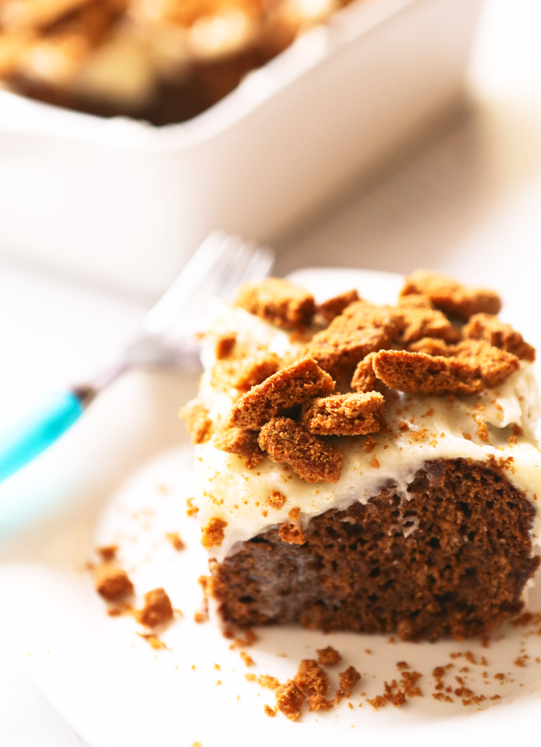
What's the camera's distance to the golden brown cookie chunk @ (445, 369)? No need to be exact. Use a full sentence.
The golden brown cookie chunk @ (445, 369) has a depth from the camera of 24cm.

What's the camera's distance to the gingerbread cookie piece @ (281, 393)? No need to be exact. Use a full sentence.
The gingerbread cookie piece @ (281, 393) has a depth from the camera of 24cm.

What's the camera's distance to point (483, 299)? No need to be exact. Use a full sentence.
Point (483, 299) has a depth from the camera of 27cm.

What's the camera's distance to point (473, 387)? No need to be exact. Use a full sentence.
Point (473, 387) has a depth from the camera of 25cm.

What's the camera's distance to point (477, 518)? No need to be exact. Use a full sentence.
Point (477, 518) has a depth from the camera of 25cm.

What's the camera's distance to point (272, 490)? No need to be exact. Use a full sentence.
Point (272, 490) has a depth from the camera of 24cm.

